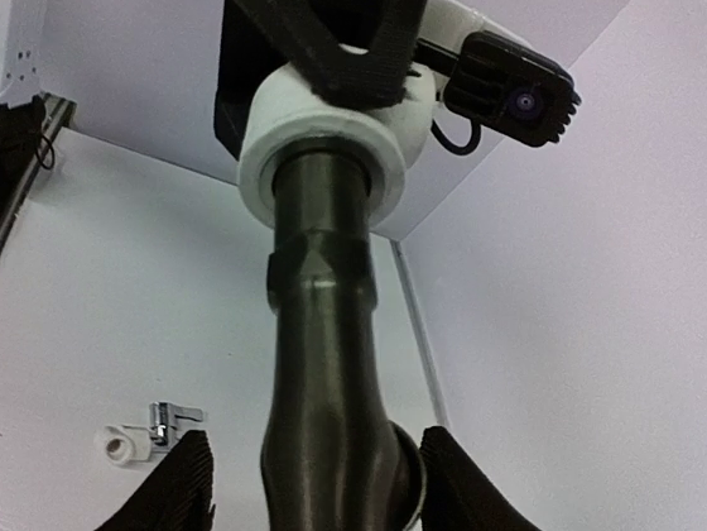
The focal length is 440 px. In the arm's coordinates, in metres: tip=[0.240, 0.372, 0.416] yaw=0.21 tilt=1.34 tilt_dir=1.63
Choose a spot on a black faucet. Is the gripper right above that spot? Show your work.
Black faucet: at (320, 367)
Where the gripper would land: below the picture
Error right in the picture: about -0.026 m
Error up in the picture: about -0.004 m
Picture right, in the arm's axes = (cos(yaw), sin(yaw)) = (cos(0.21), sin(0.21)) = (0.978, 0.208)
Picture up, in the arm's axes = (-sin(yaw), cos(yaw)) = (-0.208, 0.978)
Move = error right * picture right + error up * picture up = -0.026 * (0.978, 0.208) + (-0.004) * (-0.208, 0.978) = (-0.025, -0.009) m
New position = tip + move = (0.240, 0.372) + (-0.025, -0.009) = (0.215, 0.363) m
Length of the move = sqrt((-0.025)^2 + (-0.009)^2) = 0.027 m
Lined up (within 0.02 m)? 0.027 >= 0.02, so no
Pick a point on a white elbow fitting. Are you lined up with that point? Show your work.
White elbow fitting: at (328, 146)
Where the gripper would land: below the picture
Error right in the picture: about -0.029 m
Error up in the picture: about 0.041 m
Picture right, in the arm's axes = (cos(yaw), sin(yaw)) = (cos(0.21), sin(0.21)) = (0.978, 0.208)
Picture up, in the arm's axes = (-sin(yaw), cos(yaw)) = (-0.208, 0.978)
Move = error right * picture right + error up * picture up = -0.029 * (0.978, 0.208) + 0.041 * (-0.208, 0.978) = (-0.037, 0.034) m
New position = tip + move = (0.240, 0.372) + (-0.037, 0.034) = (0.203, 0.406) m
Length of the move = sqrt((-0.037)^2 + 0.034^2) = 0.050 m
Lined up (within 0.02 m)? 0.050 >= 0.02, so no
